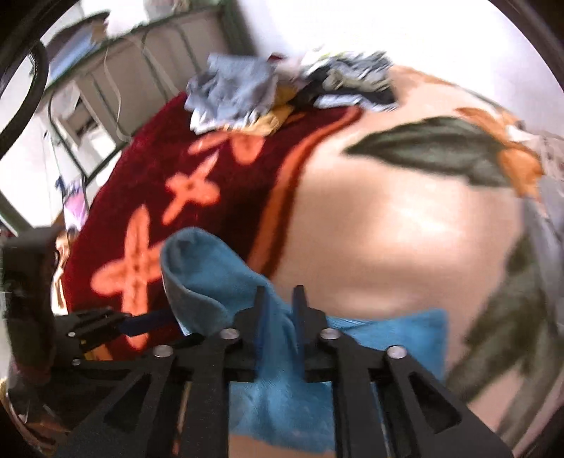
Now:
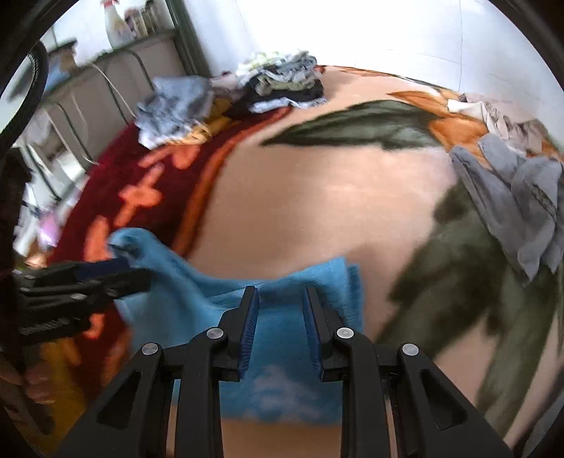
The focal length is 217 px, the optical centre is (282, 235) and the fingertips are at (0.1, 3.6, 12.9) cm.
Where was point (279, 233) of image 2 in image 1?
[368, 265]
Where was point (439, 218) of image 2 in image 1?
[508, 268]
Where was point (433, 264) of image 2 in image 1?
[500, 312]
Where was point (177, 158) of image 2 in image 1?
[236, 150]
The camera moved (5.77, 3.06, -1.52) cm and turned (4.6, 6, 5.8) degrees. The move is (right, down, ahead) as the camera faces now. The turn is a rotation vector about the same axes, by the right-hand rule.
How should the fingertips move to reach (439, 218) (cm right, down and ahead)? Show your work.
In image 1: (508, 268)
Lens distortion: too large to triangulate
Depth by eye ≈ 13.2 cm
Right of the camera ≈ 11.9 cm
Down from the camera ≈ -1.3 cm
From the fingertips = (right, down, depth) - fingertips = (11.9, -1.3, 13.2) - (0.1, 3.6, 12.9) = (11.8, -4.9, 0.3) cm
Between the fingers? no
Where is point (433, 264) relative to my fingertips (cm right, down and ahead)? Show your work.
In image 1: (500, 312)
Lens distortion: too large to triangulate
Depth by eye ≈ 11.9 cm
Right of the camera ≈ 10.2 cm
Down from the camera ≈ 1.9 cm
From the fingertips = (right, down, depth) - fingertips = (10.2, 1.9, 11.9) - (0.1, 3.6, 12.9) = (10.1, -1.7, -1.0) cm
Between the fingers? no
